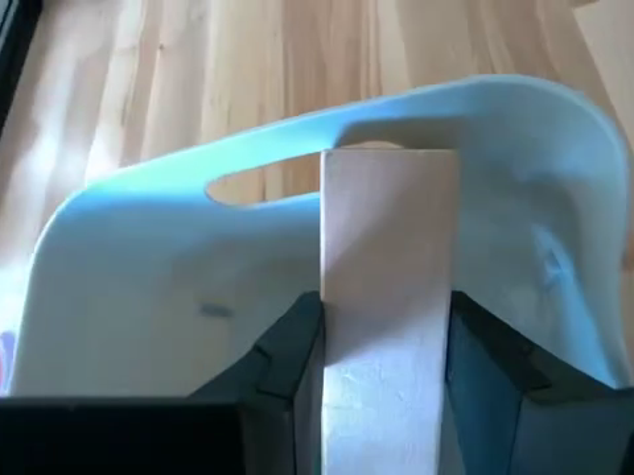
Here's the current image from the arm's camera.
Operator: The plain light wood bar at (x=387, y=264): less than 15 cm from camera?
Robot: Yes
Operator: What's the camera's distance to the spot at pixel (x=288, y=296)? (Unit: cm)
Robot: Approximately 17.7 cm
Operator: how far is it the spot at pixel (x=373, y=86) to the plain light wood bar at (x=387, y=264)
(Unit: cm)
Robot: Approximately 18.0 cm
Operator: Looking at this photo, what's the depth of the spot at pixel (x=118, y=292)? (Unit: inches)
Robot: Approximately 6.0 in
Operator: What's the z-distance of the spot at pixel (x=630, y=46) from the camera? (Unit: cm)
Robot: Approximately 19.8 cm
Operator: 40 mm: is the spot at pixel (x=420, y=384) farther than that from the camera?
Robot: Yes
